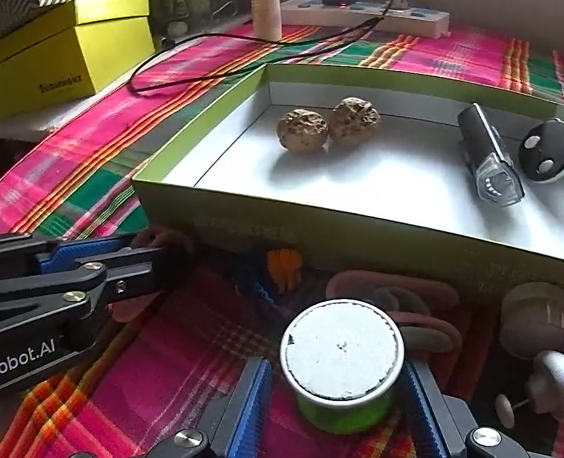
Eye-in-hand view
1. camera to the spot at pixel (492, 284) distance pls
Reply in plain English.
The spot at pixel (492, 284) is at a depth of 12 cm.
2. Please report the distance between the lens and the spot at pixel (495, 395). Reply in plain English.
Looking through the camera, the spot at pixel (495, 395) is about 10 cm away.
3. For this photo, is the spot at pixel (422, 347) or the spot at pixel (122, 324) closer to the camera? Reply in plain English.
Of the spot at pixel (422, 347) and the spot at pixel (122, 324), the camera is closer to the spot at pixel (422, 347).
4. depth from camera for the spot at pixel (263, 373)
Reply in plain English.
The z-distance from the camera to the spot at pixel (263, 373) is 11 cm.
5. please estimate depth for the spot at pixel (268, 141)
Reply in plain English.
The distance between the lens and the spot at pixel (268, 141) is 24 cm.
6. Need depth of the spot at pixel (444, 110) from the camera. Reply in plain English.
The image puts the spot at pixel (444, 110) at a depth of 22 cm.
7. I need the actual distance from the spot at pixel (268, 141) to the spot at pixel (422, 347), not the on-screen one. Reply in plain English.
As the crow flies, the spot at pixel (268, 141) to the spot at pixel (422, 347) is 16 cm.
